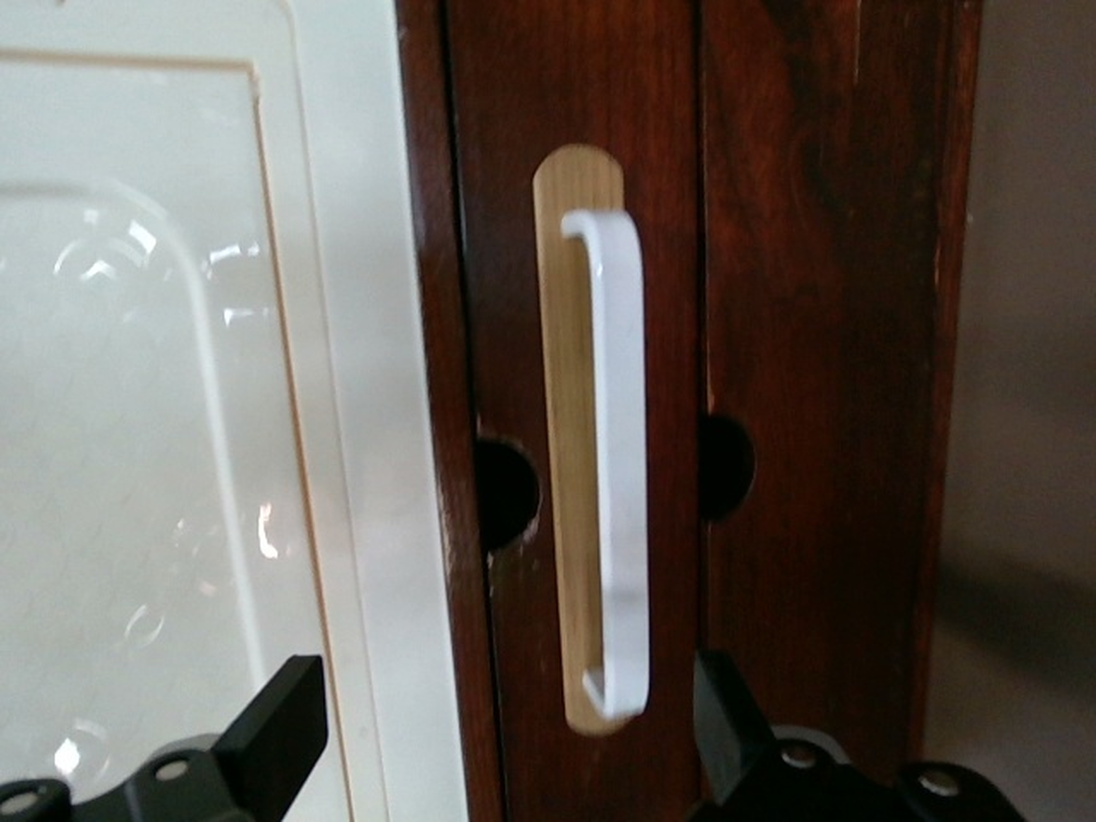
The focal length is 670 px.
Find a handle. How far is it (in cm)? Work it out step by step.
Position in the image: (619, 685)
Endpoints: (600, 212), (623, 718)
Apparent size = √((623 − 600)² + (718 − 212)²) = 507 px
Actual size ≈ 16.5 cm
Depth = focal length × actual size / apparent size = 670 × 16.5 / 507 = 21.8 cm
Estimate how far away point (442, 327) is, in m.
0.208
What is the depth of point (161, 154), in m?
0.179
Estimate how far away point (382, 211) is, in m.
0.196
